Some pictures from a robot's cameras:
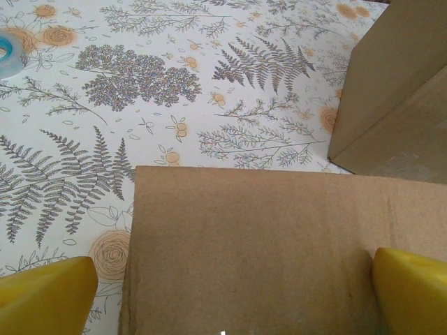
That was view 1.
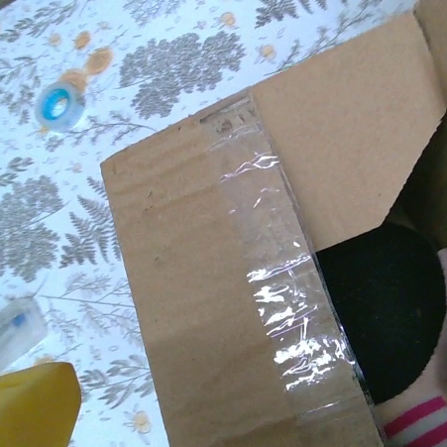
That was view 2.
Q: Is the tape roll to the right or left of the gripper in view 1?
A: left
